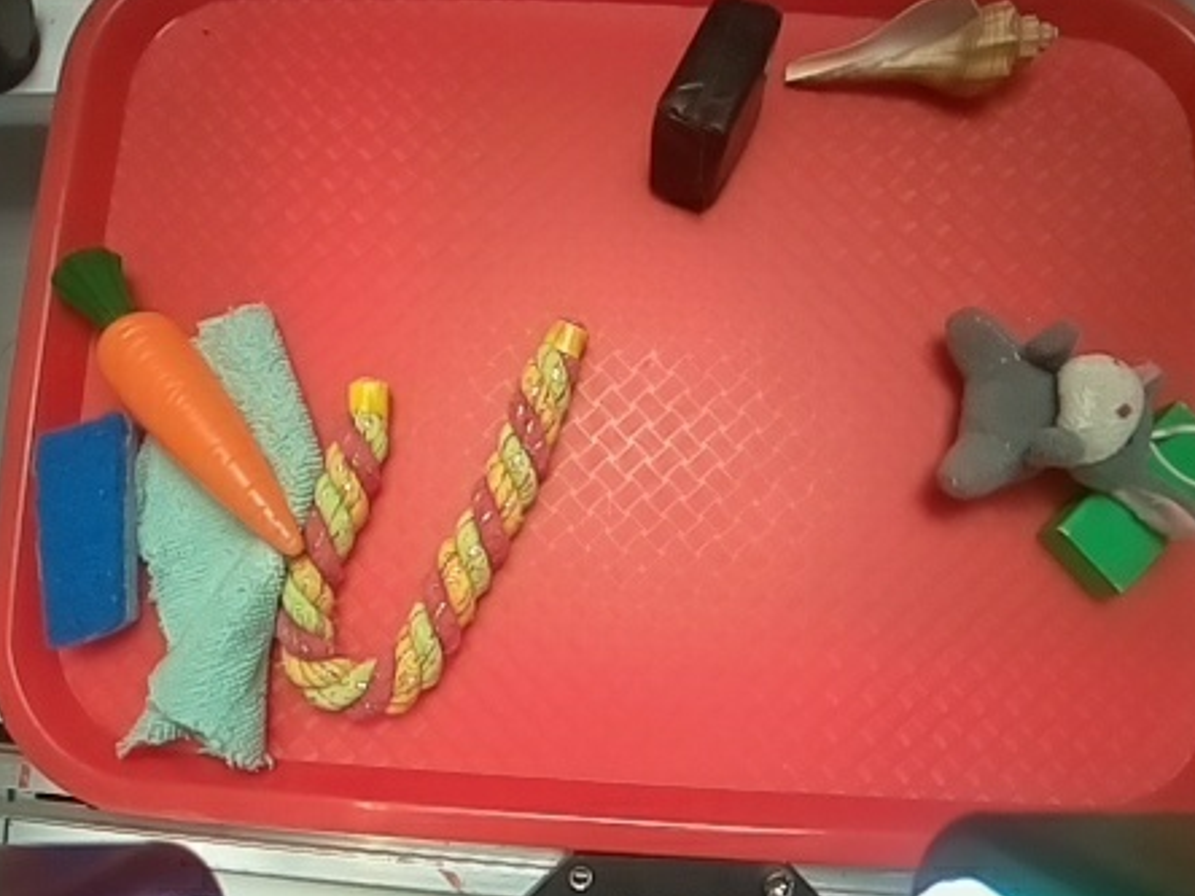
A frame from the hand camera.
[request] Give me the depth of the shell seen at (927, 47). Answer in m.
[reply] 0.28
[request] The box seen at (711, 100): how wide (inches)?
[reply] 1
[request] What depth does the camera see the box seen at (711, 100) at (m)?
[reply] 0.26
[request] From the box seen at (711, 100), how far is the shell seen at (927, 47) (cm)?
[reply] 9
